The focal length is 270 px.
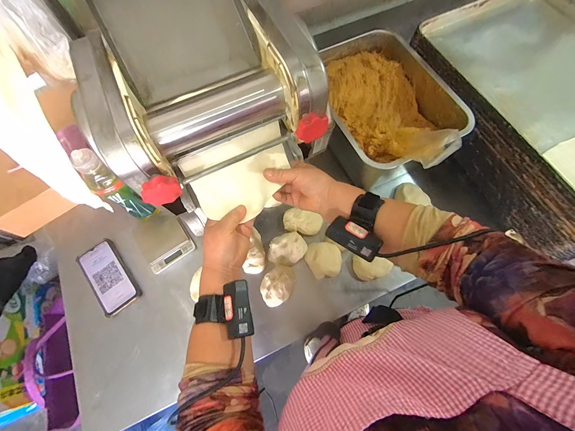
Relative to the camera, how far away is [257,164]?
428 millimetres

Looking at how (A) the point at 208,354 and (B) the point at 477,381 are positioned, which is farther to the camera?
(A) the point at 208,354

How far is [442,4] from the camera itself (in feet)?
2.958

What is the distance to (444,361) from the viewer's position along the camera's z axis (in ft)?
0.765

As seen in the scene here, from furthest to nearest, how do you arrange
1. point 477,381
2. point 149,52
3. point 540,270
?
point 149,52
point 540,270
point 477,381

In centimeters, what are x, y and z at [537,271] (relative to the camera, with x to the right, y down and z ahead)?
(23.5, 5.3, 24.9)

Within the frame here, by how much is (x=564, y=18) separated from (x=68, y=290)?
4.379 feet

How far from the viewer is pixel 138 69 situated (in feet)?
1.210

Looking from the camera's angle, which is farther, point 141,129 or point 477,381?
point 141,129

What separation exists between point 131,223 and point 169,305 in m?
0.219

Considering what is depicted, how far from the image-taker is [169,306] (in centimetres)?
57.9

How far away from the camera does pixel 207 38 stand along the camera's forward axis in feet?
1.267

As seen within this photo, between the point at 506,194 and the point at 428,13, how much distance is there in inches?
29.65

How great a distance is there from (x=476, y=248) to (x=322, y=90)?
0.264m

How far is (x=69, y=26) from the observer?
0.390 metres

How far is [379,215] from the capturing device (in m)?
0.363

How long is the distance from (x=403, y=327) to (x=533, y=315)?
117 millimetres

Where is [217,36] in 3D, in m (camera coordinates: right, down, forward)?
(-0.103, -0.261, 0.387)

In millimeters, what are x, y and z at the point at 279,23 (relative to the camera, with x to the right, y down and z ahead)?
(-10, -250, 347)

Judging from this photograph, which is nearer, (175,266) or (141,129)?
(141,129)

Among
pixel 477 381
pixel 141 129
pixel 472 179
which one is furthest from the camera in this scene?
pixel 472 179

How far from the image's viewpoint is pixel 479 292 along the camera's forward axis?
28.5 centimetres

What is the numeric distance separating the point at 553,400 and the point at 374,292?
0.406 metres
